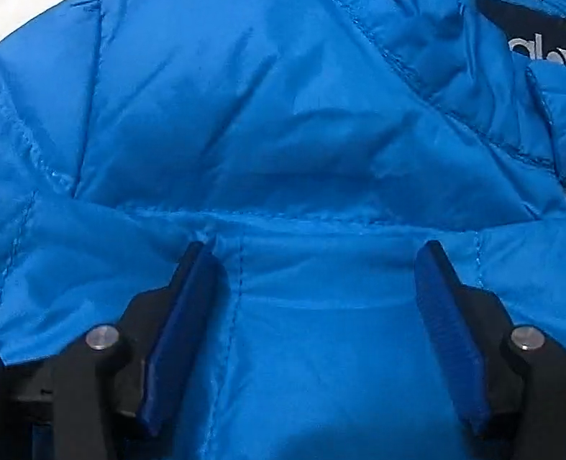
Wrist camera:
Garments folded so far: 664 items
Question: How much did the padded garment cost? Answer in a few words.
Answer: Can't tell from the photo

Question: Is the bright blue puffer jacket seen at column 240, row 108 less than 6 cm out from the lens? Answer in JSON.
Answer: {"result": false}

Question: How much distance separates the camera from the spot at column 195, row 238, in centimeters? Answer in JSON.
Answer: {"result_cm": 11.2}

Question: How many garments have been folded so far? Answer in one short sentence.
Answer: So far, 664 garments have been folded.

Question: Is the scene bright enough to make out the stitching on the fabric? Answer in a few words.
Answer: Yes, bright enough

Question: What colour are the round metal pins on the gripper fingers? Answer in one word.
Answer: Silver

